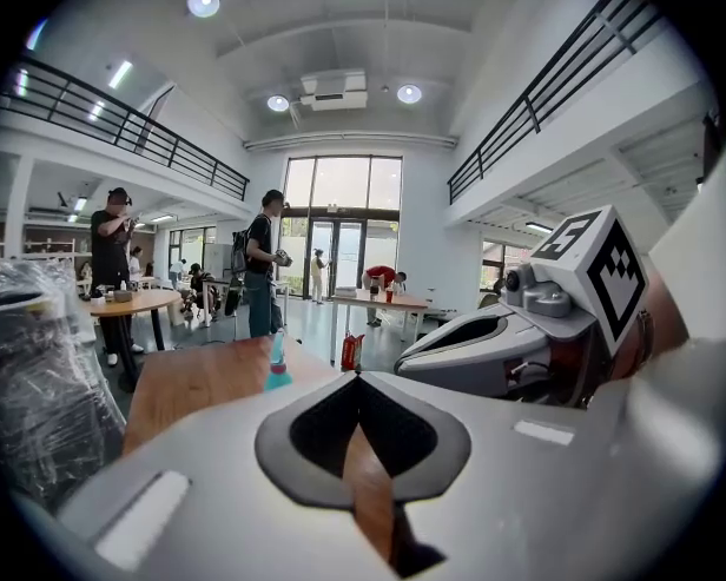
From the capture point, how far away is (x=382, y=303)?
173.6 cm

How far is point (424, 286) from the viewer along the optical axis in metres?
4.302

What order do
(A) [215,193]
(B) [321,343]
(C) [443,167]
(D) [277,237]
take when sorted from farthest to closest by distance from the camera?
(D) [277,237] → (C) [443,167] → (A) [215,193] → (B) [321,343]

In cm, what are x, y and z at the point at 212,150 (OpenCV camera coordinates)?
(-357.8, -334.2, 274.3)

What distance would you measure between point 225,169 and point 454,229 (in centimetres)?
617.3

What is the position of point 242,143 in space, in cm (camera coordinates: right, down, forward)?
(-344.2, -421.5, 355.8)

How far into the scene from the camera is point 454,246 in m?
4.163

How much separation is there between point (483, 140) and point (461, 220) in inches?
68.48

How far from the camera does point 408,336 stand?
282.1 cm

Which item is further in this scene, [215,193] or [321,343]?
[215,193]

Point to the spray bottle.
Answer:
(277, 367)

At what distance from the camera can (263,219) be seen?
1407 mm

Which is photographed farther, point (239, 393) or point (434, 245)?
point (434, 245)

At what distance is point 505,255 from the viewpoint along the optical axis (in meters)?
4.207

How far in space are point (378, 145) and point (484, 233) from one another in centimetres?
372.3

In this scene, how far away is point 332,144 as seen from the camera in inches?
161.33

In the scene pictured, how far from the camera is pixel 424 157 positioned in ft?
12.984

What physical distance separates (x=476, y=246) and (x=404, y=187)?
2.404 meters
